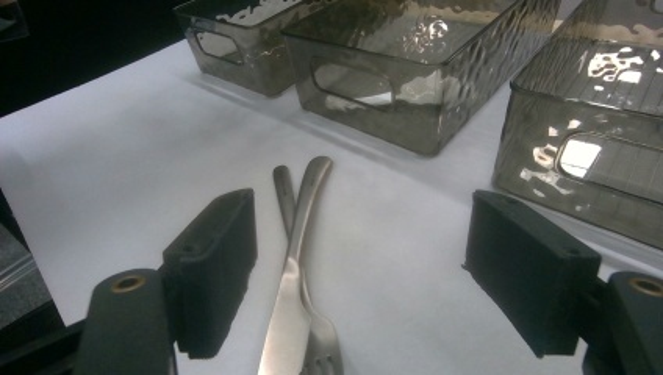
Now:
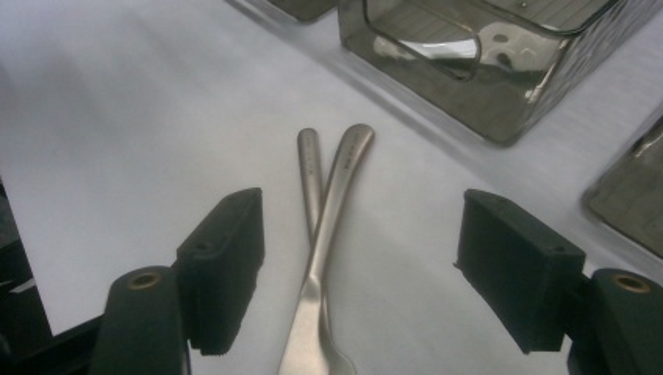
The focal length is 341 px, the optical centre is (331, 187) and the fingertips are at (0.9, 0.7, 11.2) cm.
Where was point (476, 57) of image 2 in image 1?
[393, 94]
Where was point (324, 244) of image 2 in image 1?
[299, 236]
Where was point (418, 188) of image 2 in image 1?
[370, 193]
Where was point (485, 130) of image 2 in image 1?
[416, 147]
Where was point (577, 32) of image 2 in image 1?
[446, 62]
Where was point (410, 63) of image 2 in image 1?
[354, 111]
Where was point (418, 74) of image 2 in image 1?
[361, 118]
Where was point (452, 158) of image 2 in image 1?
[394, 170]
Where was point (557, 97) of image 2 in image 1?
[460, 116]
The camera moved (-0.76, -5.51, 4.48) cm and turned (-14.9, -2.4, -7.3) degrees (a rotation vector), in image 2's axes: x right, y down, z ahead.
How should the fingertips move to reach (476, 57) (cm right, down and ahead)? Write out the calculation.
In image 1: (393, 94)
Lens distortion: small
Corrected for the turn = (393, 94) rotated by (14.9, 2.4, 7.3) degrees = (435, -1)
Shift in y = -1 - 57 = -58 px
Pixels from centre = -1 - 187 = -188 px
Depth = (focal length · move down - pixels from centre · move ahead) / shift = (341 · (-5.51) - (-188) · 4.48) / (-58) = (-1878.91 - (-842.24)) / (-58) = -1036.67 / (-58) = 17.9 cm
Right of the camera = (x - centre x) · depth / focal length = (476 - 331) · 17.9 / 341 = 7.6 cm
Down from the camera = (y - centre y) · depth / focal length = (57 - 187) · 17.9 / 341 = -6.8 cm
Offset = (right, down, depth) - fingertips = (7.6, -6.8, 17.9) - (0.9, 0.7, 11.2) = (6.7, -7.5, 6.7) cm
Is that point where the fingertips would close? no
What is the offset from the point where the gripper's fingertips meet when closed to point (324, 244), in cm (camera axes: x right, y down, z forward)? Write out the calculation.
In image 1: (299, 236)
Lens distortion: small
Corrected for the turn = (299, 236) rotated by (14.9, 2.4, 7.3) degrees = (313, 143)
Shift in y = 143 - 244 = -101 px
Pixels from centre = 143 - 187 = -44 px
Depth = (focal length · move down - pixels from centre · move ahead) / shift = (341 · (-5.51) - (-44) · 4.48) / (-101) = (-1878.91 - (-197.12)) / (-101) = -1681.79 / (-101) = 16.7 cm
Right of the camera = (x - centre x) · depth / focal length = (324 - 331) · 16.7 / 341 = -0.3 cm
Down from the camera = (y - centre y) · depth / focal length = (244 - 187) · 16.7 / 341 = 2.8 cm
Offset = (right, down, depth) - fingertips = (-0.3, 2.8, 16.7) - (0.9, 0.7, 11.2) = (-1.2, 2.1, 5.5) cm
Is that point where the fingertips would close? no
